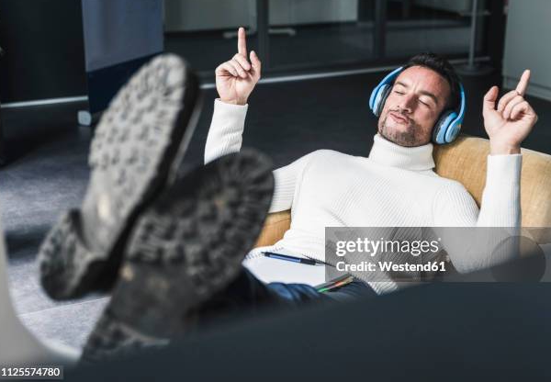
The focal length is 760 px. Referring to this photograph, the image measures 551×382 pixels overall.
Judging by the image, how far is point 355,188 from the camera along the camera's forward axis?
1.84m

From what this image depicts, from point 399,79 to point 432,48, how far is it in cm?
488

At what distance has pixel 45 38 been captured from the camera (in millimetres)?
5028

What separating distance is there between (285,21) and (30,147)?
2595 mm

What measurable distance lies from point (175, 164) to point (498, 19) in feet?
21.2

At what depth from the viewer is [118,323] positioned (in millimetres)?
678

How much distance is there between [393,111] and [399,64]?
462 centimetres

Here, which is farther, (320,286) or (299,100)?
(299,100)

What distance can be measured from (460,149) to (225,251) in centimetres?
142

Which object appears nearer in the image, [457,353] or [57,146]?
[457,353]

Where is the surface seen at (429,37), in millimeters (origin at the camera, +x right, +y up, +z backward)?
(1340, 1340, -6601)

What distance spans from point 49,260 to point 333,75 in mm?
5639

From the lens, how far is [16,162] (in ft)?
13.2

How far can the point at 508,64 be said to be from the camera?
5684mm

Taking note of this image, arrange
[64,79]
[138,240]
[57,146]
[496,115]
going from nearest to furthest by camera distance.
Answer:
[138,240], [496,115], [57,146], [64,79]

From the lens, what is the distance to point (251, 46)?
6009 mm

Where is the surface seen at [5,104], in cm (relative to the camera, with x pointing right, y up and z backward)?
(-182, 58, -508)

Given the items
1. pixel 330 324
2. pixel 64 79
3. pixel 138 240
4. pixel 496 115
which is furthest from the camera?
pixel 64 79

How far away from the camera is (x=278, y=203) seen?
6.40ft

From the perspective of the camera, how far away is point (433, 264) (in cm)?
180

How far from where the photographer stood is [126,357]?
42 cm

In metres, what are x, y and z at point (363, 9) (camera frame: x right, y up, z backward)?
(0.73, 1.51, -6.29)

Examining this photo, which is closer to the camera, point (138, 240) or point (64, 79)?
point (138, 240)
